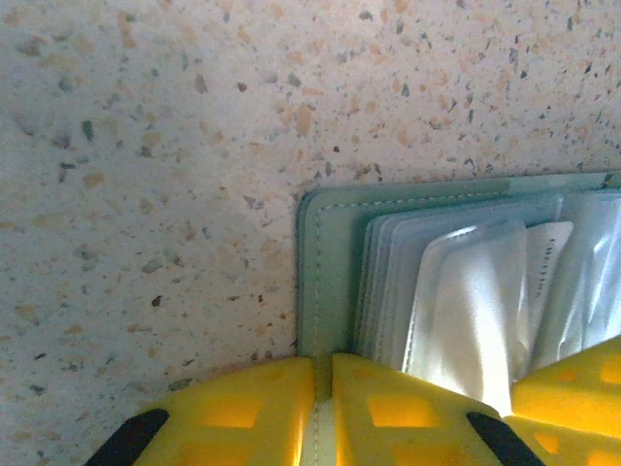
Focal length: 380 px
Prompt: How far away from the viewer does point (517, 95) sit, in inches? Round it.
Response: 4 in.

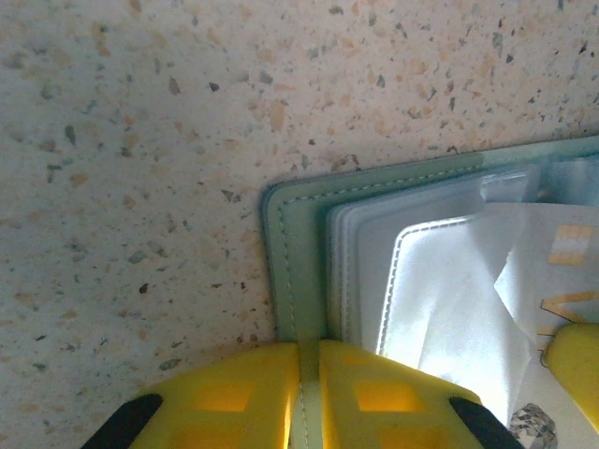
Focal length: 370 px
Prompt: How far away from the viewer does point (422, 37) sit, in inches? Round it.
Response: 3 in.

